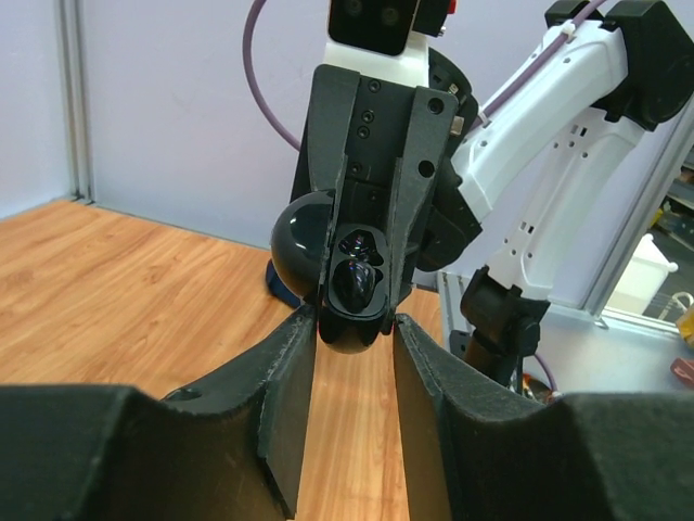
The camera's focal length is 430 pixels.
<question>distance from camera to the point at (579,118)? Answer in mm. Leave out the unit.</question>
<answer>399</answer>
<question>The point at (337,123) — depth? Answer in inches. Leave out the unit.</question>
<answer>7.5</answer>
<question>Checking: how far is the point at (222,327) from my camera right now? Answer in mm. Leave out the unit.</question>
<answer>538</answer>
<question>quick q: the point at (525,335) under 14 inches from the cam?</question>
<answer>Nope.</answer>
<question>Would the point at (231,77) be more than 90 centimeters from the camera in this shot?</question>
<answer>Nope.</answer>
